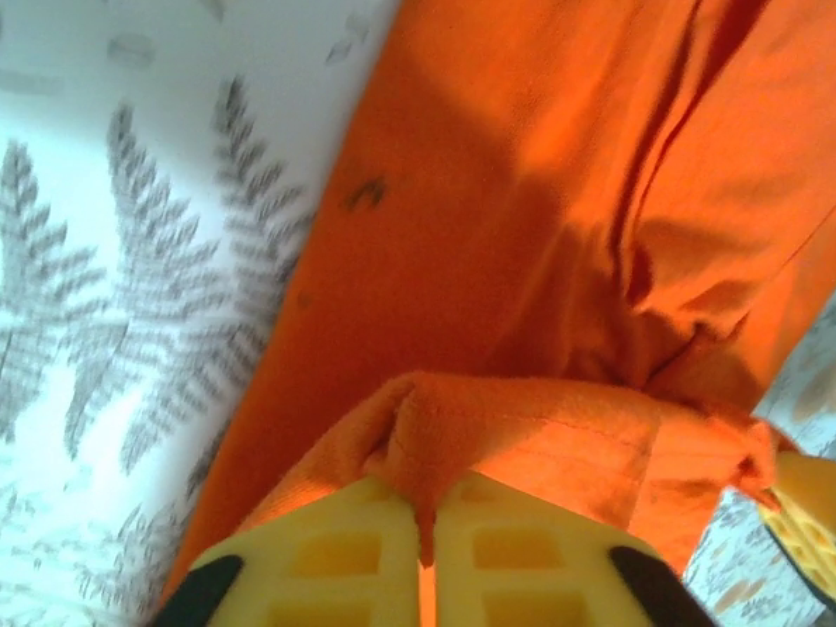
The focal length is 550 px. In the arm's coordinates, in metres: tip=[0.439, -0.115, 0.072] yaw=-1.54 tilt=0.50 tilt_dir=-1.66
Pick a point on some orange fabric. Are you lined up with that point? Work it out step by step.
Orange fabric: pixel (589, 211)
Going straight down, the gripper lands at: (326, 347)
Error right in the image ≈ 0.076 m
Error up in the image ≈ 0.022 m
Image right, in the arm's axes = (cos(yaw), sin(yaw)) = (cos(-1.54), sin(-1.54)) = (0.031, -1.000)
Image up, in the arm's axes = (-sin(yaw), cos(yaw)) = (1.000, 0.031)
Move = error right · image right + error up · image up = 0.076 · (0.031, -1.000) + 0.022 · (1.000, 0.031) = (0.024, -0.075) m
New position = tip + move = (0.439, -0.115) + (0.024, -0.075) = (0.463, -0.190) m
Distance to move = √(0.024² + (-0.075)²) = 0.079 m
Lined up (within 0.02 m)? 0.079 ≥ 0.02, so no
